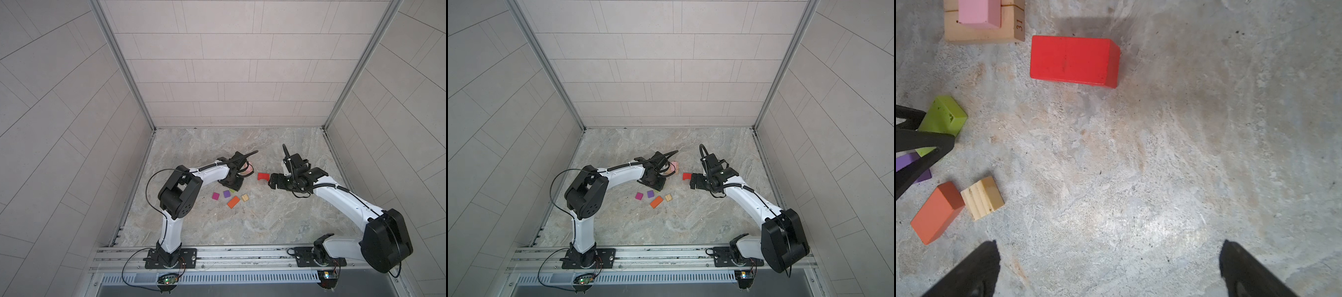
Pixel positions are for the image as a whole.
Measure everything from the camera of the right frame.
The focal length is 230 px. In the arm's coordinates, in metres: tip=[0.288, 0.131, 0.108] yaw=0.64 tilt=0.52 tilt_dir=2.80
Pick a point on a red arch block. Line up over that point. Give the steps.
Red arch block: pixel (1073, 61)
Going straight down, the gripper lands at: (1142, 183)
Gap right in the image ~ -0.044 m
Gap up in the image ~ 0.087 m
Image right, in the arm's axes = (cos(yaw), sin(yaw)) = (cos(0.64), sin(0.64)) = (0.802, 0.597)
Image up, in the arm's axes = (-sin(yaw), cos(yaw)) = (-0.597, 0.802)
Move = gap right * image right + gap up * image up = -0.044 * (0.802, 0.597) + 0.087 * (-0.597, 0.802) = (-0.087, 0.044) m
Goal = tip + move = (0.288, 0.131) + (-0.087, 0.044) = (0.201, 0.175) m
Distance to move = sqrt((-0.087)**2 + 0.044**2) = 0.097 m
Lined up before the move (within 0.02 m)? 0.097 >= 0.02, so no
